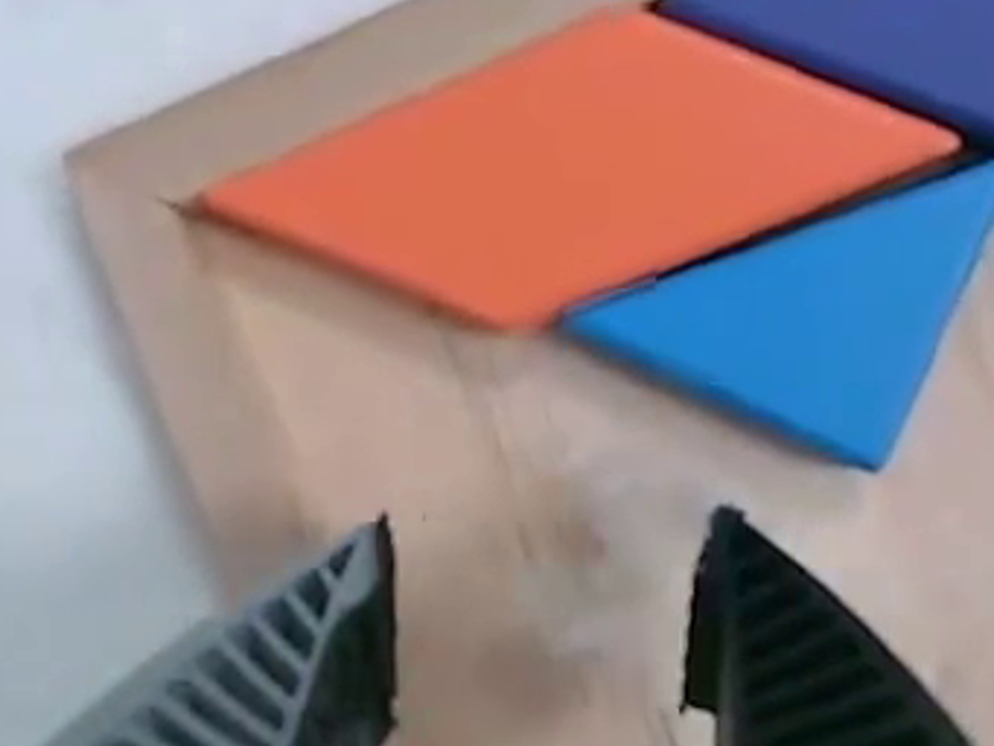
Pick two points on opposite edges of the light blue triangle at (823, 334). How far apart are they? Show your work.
True size ≈ 2.4 cm
Endpoints: (784, 230), (873, 468)
Size in pixels = √((873 − 784)² + (468 − 230)²) = 254 px
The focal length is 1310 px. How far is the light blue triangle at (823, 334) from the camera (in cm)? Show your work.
Distance = focal length × true size ÷ size in pixels = 1310 × 2.4 ÷ 254 = 12.4 cm
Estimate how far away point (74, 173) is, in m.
0.135
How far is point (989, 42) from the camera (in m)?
0.127
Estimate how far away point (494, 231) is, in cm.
13.0
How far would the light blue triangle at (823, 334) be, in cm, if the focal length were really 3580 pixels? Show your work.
Distance = focal length × true size ÷ size in pixels = 3580 × 2.4 ÷ 254 = 33.8 cm
